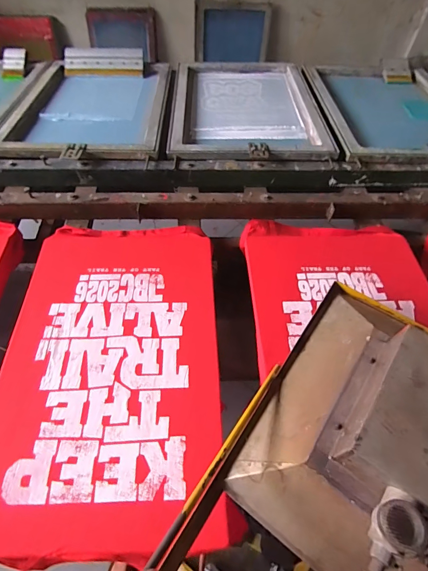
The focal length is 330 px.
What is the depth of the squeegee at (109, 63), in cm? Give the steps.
Opposite edges: (63, 61), (144, 62)
Physical size ≈ 30.7 cm
Size in the image = √((144 - 63)² + (62 - 61)²) = 81 px
Distance from the camera = focal length × physical size / size in the image = 330 × 30.7 / 81 = 125.1 cm
